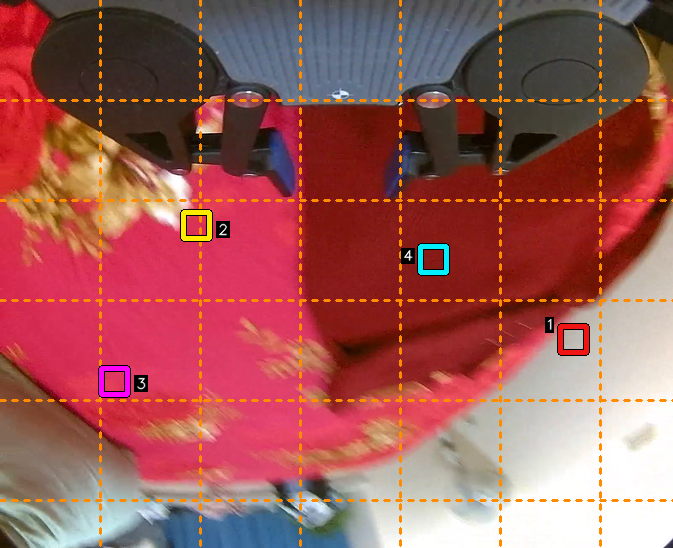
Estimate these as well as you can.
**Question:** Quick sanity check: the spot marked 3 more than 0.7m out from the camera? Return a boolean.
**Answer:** False

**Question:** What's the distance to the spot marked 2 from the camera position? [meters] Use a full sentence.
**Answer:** From the lens, the spot marked 2 is about 0.239m away.

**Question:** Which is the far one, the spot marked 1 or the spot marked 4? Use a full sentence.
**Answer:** Of the spot marked 1 and the spot marked 4, the camera is farther from the spot marked 1.

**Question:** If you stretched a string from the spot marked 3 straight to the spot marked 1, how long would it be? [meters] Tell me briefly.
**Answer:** Straight-line distance, the spot marked 3 to the spot marked 1: 1.826m.

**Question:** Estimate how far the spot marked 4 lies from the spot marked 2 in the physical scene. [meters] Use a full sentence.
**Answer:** The distance of the spot marked 2 from the spot marked 4 is about 0.235m.

